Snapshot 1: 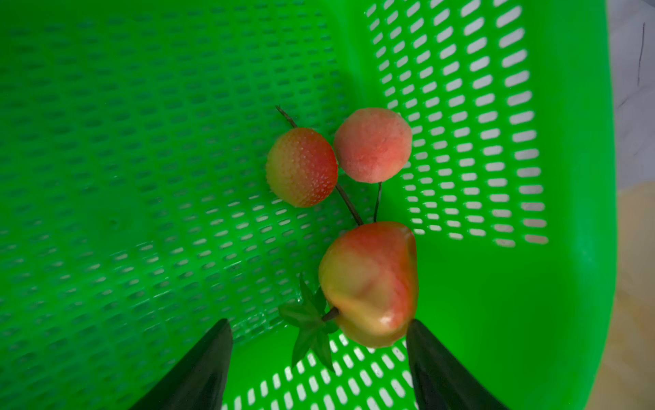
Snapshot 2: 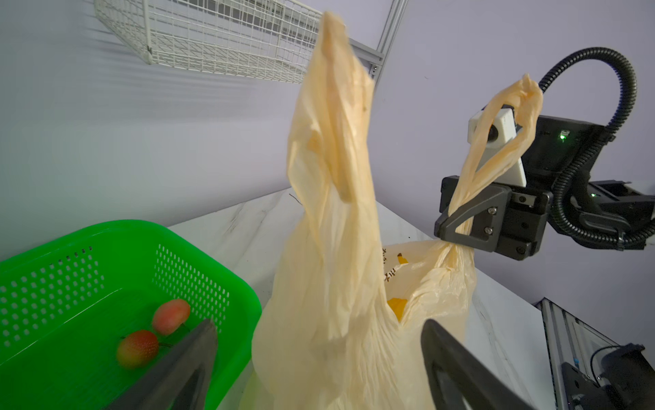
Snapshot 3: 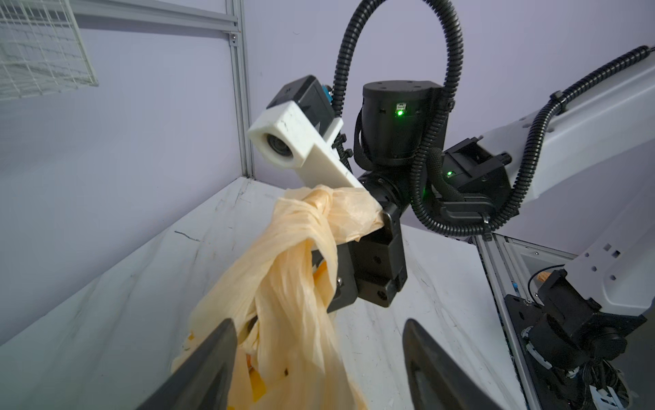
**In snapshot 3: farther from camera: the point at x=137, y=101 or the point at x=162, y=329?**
the point at x=137, y=101

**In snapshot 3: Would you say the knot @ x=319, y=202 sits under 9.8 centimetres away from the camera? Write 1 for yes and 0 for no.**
0

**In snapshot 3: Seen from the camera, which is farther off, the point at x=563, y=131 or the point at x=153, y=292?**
the point at x=153, y=292

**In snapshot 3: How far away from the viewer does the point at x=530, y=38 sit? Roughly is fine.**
44 centimetres

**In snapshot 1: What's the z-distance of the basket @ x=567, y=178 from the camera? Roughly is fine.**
9 centimetres

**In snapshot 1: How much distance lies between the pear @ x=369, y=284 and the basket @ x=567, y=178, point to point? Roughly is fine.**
9 centimetres

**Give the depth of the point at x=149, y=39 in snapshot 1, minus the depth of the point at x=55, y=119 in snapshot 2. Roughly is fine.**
-18 centimetres

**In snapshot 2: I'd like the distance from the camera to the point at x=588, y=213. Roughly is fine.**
26 centimetres

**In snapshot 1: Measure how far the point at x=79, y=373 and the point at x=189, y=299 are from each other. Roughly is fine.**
6 centimetres

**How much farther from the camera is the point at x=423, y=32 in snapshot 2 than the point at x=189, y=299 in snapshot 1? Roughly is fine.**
55 centimetres

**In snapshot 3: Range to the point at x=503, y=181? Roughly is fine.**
20 centimetres

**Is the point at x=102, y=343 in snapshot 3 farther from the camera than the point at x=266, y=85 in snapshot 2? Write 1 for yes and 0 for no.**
0

